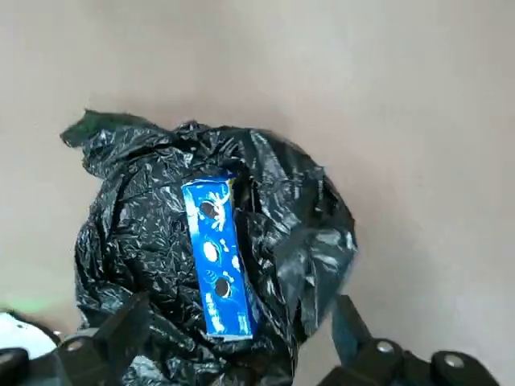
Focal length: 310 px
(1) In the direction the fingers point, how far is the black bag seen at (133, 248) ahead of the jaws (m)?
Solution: 0.261
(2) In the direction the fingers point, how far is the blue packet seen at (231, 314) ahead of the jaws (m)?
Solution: 0.173
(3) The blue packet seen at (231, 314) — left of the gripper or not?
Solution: yes
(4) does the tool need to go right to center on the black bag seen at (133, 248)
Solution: no
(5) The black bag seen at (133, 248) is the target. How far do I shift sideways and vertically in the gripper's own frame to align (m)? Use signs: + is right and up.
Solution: (-0.168, -0.053)
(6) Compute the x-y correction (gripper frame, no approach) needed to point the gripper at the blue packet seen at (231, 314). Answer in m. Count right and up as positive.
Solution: (-0.025, -0.099)
